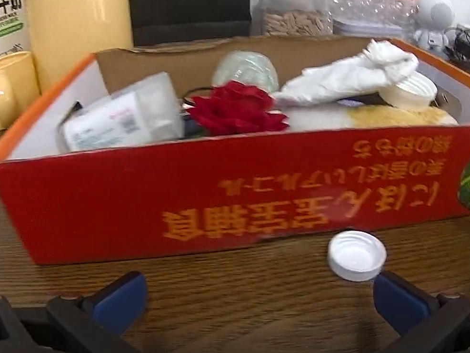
Scanning the image from right to left, is the plastic bottle at pixel <120, 118> passed before the small white bottle cap at pixel <357, 255>? -> No
Which side edge of the frame is the small white bottle cap at pixel <357, 255> closest to: right or left? -> Right
A gripper sweeps horizontally across the image from the right edge to the left edge. Which does it pass first, the plastic bottle at pixel <120, 118> or the yellow mug? -> The plastic bottle
Which side of the photo is the yellow mug on, left or right? -> Left
Would the small white bottle cap at pixel <357, 255> need a longer hook than the yellow mug to pull it in to the camera? -> No
